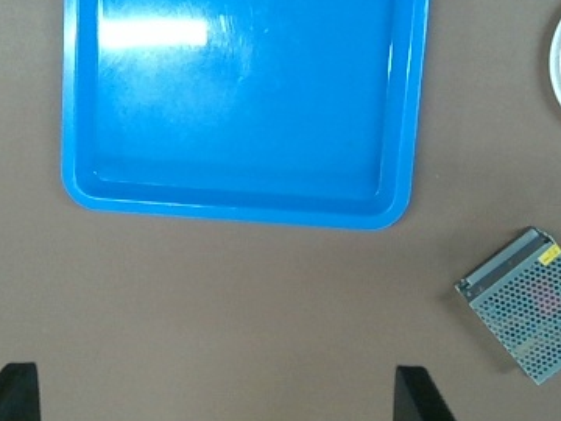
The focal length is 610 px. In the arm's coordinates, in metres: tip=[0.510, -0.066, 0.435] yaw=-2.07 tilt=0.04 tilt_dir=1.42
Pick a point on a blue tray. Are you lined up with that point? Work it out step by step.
Blue tray: pixel (243, 74)
Spot straight below the gripper: (261, 188)
Gap right in the picture ~ -0.016 m
Gap up in the picture ~ 0.112 m
Picture right, in the arm's axes = (cos(yaw), sin(yaw)) = (cos(-2.07), sin(-2.07)) = (-0.479, -0.878)
Picture up, in the arm's axes = (-sin(yaw), cos(yaw)) = (0.878, -0.479)
Move = gap right * picture right + gap up * picture up = -0.016 * (-0.479, -0.878) + 0.112 * (0.878, -0.479) = (0.106, -0.040) m
New position = tip + move = (0.510, -0.066) + (0.106, -0.040) = (0.616, -0.106) m
Distance to move = sqrt(0.106**2 + (-0.040)**2) = 0.113 m
Lined up (within 0.02 m)? 0.113 >= 0.02, so no
